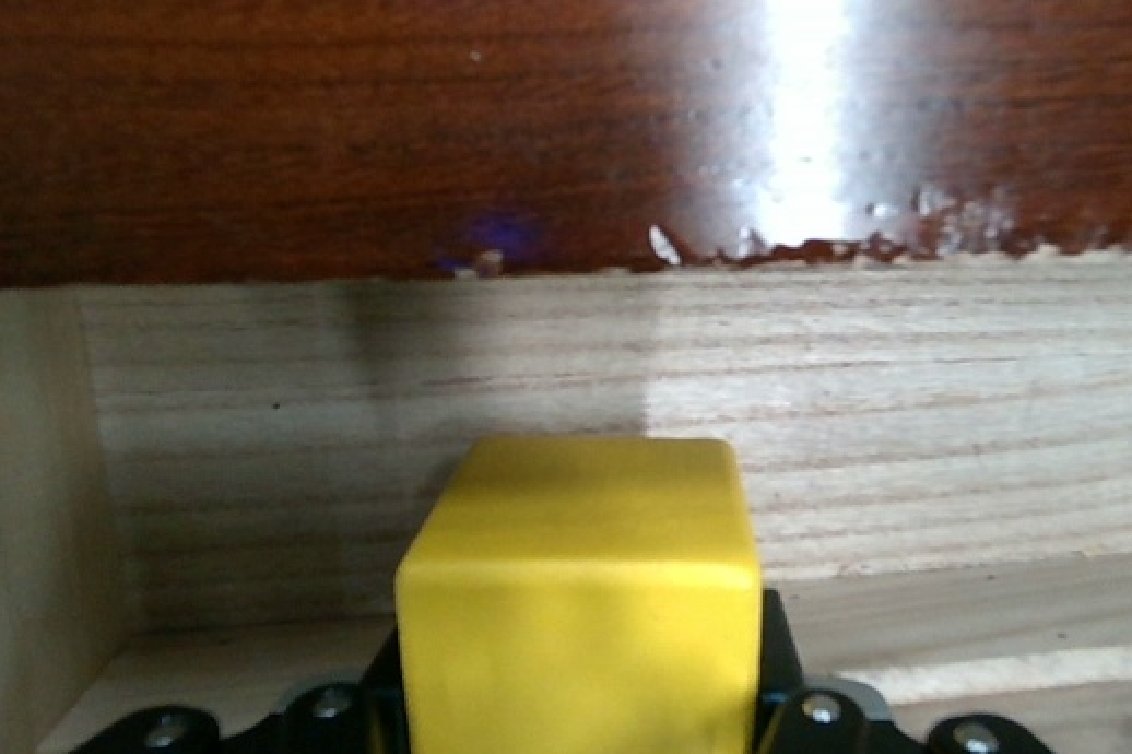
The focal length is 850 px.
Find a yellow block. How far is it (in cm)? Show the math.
Location: (580, 584)
Edge pixels: (403, 642), (757, 642)
Size in pixels = 757 − 403 = 354 px
Actual size ≈ 5.0 cm
Distance = focal length × actual size / size in pixels = 850 × 5.0 / 354 = 12.0 cm
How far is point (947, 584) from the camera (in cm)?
21.4
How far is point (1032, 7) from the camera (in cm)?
10.5
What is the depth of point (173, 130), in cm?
9.4
